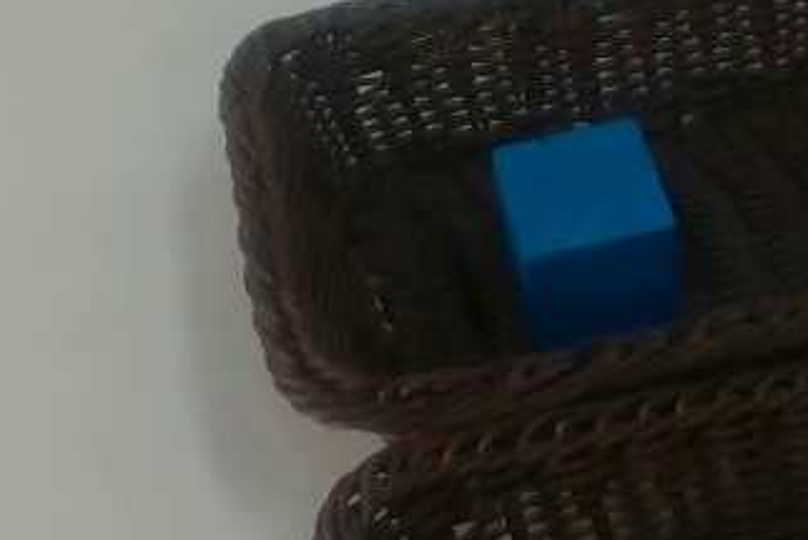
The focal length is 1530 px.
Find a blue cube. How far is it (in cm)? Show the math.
Position in the image: (588, 214)
Edges: (514, 251), (670, 215)
Size in the image = sqrt((670 - 514)^2 + (251 - 215)^2) = 160 px
Physical size: about 5.0 cm
Depth = focal length * physical size / size in the image = 1530 * 5.0 / 160 = 47.8 cm
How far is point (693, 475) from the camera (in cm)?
44.1
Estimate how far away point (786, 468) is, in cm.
44.6
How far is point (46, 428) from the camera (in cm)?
50.8
